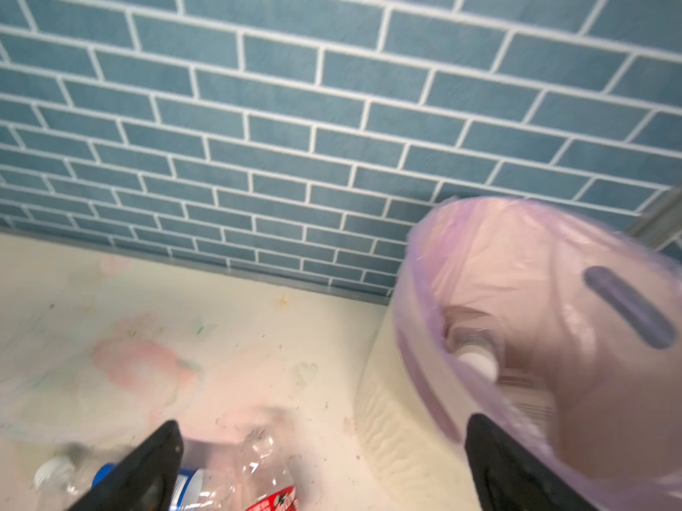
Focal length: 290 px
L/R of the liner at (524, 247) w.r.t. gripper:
right
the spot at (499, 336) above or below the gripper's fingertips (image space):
above
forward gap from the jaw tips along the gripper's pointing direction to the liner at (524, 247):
25 centimeters
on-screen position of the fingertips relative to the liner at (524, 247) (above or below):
below
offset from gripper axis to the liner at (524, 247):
24 centimeters to the right; 4 centimeters down
